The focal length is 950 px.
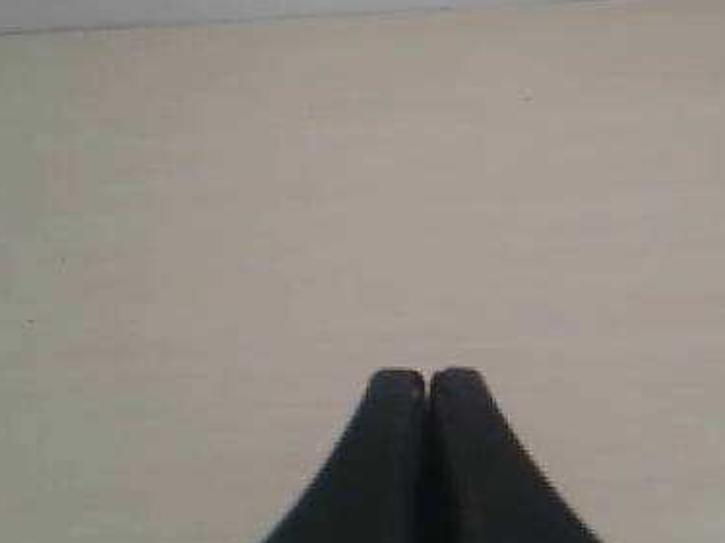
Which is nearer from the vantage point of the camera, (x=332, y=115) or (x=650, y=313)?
(x=650, y=313)

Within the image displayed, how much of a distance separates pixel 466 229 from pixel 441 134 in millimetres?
88

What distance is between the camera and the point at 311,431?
0.36 m

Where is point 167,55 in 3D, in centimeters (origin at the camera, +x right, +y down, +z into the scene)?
(-12.8, -14.2, 62.7)

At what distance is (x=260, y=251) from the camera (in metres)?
0.45

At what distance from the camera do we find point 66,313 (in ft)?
1.42

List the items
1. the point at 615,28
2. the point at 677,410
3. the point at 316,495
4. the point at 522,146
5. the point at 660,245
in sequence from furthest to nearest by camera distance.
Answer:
the point at 615,28 > the point at 522,146 > the point at 660,245 > the point at 677,410 > the point at 316,495

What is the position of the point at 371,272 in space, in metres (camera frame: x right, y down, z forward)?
(0.004, 0.000, 0.433)

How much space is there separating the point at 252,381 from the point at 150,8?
0.37 m

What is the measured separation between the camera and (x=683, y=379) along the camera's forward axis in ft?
1.20

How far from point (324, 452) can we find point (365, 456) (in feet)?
0.88

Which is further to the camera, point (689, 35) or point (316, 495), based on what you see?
point (689, 35)

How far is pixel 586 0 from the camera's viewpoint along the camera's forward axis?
0.64 meters

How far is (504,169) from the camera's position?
48.8 centimetres

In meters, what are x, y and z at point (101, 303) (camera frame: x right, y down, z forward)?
(-0.115, 0.013, 0.435)

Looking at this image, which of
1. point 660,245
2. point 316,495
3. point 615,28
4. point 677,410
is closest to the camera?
point 316,495

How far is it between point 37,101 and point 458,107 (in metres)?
0.26

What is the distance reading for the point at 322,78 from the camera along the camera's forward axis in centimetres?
58.5

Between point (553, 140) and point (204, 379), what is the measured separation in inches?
9.02

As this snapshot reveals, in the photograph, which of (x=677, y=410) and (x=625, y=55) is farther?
(x=625, y=55)

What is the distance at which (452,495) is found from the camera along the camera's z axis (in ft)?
0.30

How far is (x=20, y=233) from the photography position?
482 mm

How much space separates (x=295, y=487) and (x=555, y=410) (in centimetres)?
9.9
